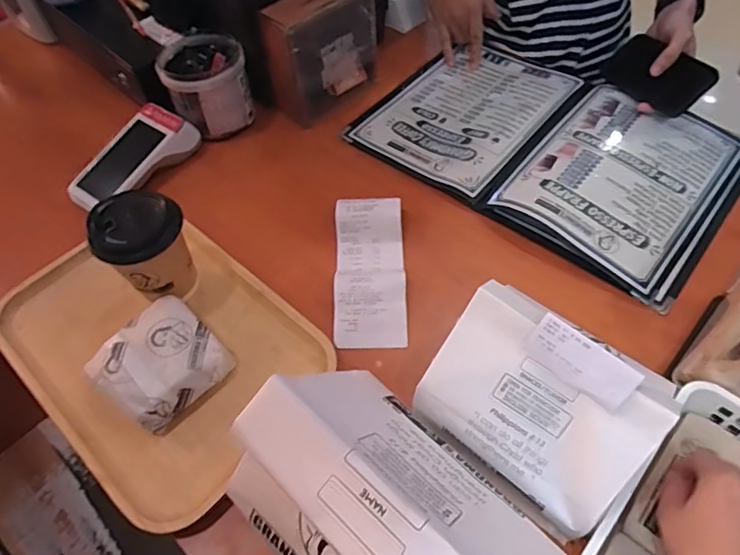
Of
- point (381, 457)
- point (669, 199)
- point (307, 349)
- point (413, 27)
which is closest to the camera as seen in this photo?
point (381, 457)

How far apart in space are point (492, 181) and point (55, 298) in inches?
21.00

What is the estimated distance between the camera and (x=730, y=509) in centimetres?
34.5

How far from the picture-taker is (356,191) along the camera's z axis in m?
0.660

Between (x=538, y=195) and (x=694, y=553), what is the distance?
0.393 m

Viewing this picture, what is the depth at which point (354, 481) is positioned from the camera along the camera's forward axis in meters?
0.307

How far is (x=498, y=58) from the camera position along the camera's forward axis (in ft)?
2.669

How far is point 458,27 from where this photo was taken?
77.5cm

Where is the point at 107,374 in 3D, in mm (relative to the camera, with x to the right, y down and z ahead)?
(-242, 90, 477)

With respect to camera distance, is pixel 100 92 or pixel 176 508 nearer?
pixel 176 508

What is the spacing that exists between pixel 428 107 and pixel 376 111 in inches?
2.97

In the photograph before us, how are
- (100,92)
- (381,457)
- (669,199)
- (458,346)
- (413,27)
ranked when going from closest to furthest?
(381,457) → (458,346) → (669,199) → (413,27) → (100,92)

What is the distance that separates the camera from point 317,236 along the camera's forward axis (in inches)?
24.78

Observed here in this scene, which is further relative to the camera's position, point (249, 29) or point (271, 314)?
point (249, 29)

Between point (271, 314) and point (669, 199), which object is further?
point (669, 199)

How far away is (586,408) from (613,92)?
1.718ft

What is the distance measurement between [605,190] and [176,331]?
1.679 feet

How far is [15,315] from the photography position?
56.1cm

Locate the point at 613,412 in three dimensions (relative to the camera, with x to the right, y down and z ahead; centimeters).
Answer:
(17.5, 9.7, 37.1)

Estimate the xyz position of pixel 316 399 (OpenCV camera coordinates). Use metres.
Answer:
(-0.037, 0.084, 0.356)

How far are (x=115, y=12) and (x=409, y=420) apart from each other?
2.645 ft

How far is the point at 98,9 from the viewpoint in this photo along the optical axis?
2.652ft

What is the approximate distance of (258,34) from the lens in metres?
0.704
